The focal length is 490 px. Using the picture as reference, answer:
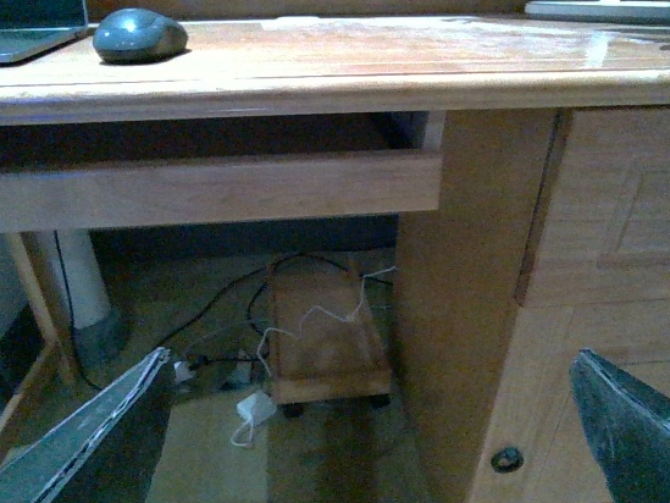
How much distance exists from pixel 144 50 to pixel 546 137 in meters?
0.336

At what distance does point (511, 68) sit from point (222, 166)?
224 millimetres

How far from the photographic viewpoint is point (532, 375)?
0.526 metres

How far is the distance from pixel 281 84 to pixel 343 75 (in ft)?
0.150

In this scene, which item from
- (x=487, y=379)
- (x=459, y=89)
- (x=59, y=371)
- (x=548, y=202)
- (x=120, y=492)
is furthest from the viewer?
(x=59, y=371)

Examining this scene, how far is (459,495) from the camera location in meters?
0.686

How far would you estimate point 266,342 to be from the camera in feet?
4.055

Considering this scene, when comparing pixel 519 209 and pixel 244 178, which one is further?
pixel 519 209

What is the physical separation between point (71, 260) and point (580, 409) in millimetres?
1133

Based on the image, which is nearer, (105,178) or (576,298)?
(105,178)

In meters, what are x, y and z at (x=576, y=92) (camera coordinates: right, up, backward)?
(0.173, 0.114, -0.350)

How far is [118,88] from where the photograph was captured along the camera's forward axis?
0.327 metres

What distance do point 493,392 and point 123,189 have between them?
1.441 ft

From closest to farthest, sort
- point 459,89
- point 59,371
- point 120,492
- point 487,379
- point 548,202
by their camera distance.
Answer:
point 120,492 → point 459,89 → point 548,202 → point 487,379 → point 59,371

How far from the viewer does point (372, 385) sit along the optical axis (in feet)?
3.438

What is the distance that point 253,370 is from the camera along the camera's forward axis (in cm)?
117.5

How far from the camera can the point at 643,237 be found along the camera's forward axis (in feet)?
1.445

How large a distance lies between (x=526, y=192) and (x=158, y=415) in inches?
16.68

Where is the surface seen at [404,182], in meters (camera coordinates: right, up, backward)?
(0.052, 0.052, -0.370)

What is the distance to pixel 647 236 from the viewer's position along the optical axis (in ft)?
1.443

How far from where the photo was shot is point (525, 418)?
0.560 meters

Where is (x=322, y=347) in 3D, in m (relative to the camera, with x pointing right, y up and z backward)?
(-0.029, -0.224, -1.134)
